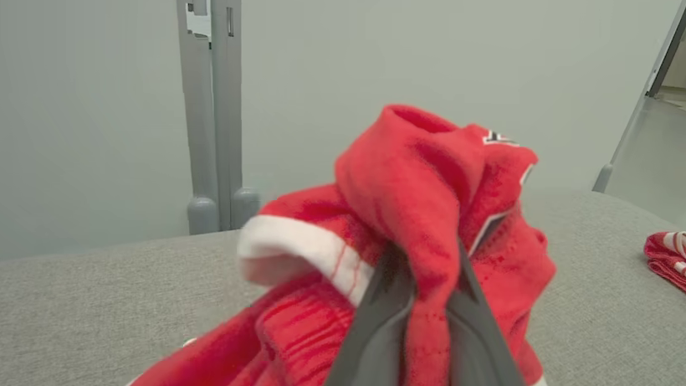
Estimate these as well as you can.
camera-to-grey post @ (207, 84) distance (cm) ... 59.1
range to the spot at (615, 12) (cm) ... 77.4
the spot at (528, 274) depth value (cm) ... 9.9
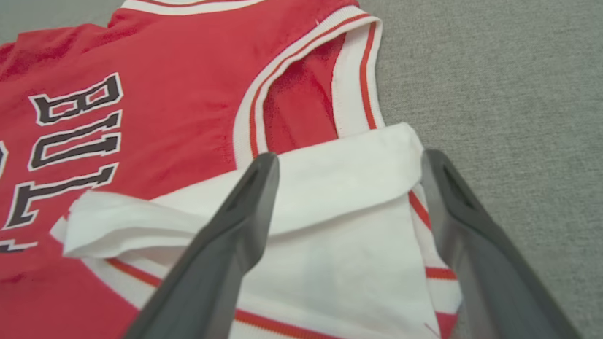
camera-to-spot at (527, 9) distance (cm) ... 18.6
range to the spot at (123, 105) (cm) ... 20.7
the spot at (321, 99) depth value (cm) ... 17.8
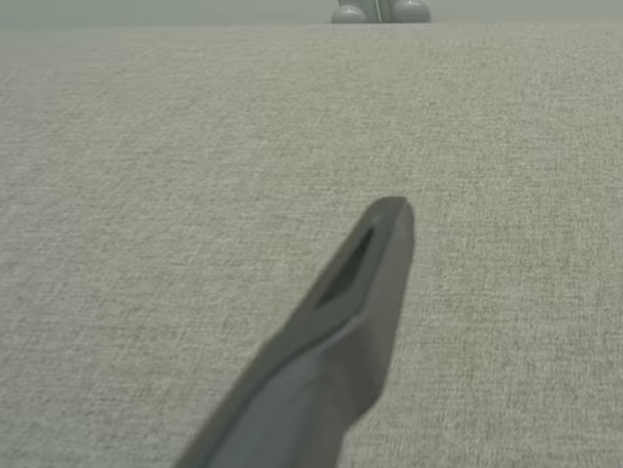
camera-to-spot at (381, 457) distance (cm) ... 19.3
range to the spot at (516, 370) (cm) ... 19.9
the spot at (61, 86) depth value (cm) ... 39.9
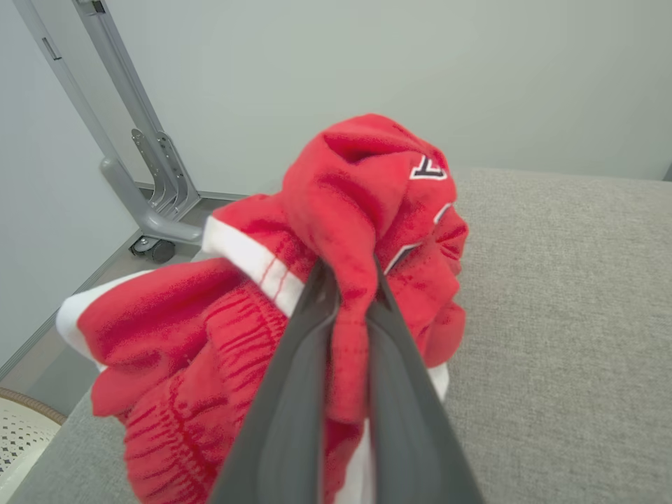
camera-to-spot at (44, 278) distance (cm) ... 58.2
range to the spot at (633, 394) (cm) ... 14.4
the table @ (624, 315) depth value (cm) ... 17.0
